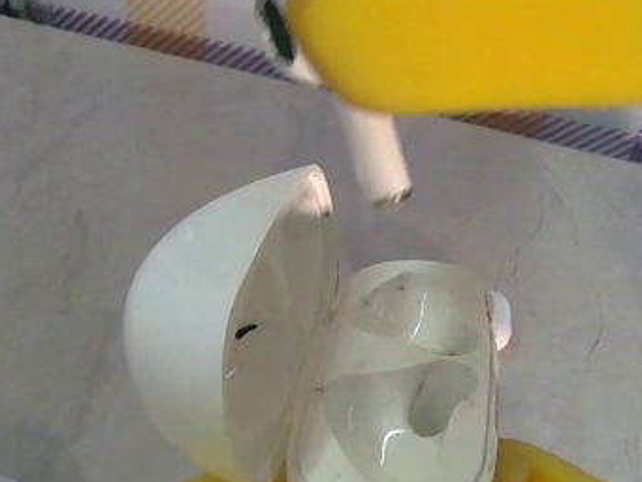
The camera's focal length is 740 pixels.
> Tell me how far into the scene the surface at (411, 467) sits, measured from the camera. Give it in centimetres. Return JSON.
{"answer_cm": 6.8}
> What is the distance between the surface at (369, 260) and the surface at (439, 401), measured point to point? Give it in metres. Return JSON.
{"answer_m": 0.409}
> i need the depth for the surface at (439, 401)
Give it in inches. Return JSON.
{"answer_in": 3.0}
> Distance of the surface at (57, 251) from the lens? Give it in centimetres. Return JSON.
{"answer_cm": 47.2}
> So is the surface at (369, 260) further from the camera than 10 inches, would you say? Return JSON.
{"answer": true}
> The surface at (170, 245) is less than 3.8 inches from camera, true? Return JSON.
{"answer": true}
